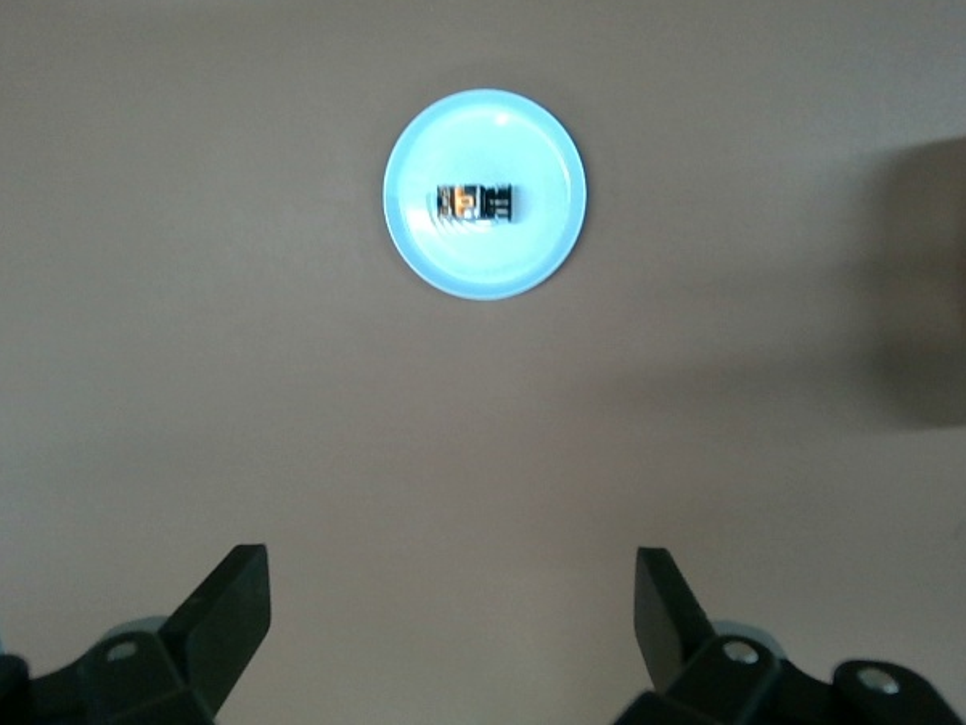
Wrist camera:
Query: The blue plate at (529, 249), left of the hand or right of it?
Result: Right
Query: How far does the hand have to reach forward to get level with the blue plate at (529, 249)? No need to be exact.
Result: 17 in
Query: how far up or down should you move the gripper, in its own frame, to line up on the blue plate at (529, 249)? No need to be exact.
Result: Up 5 in
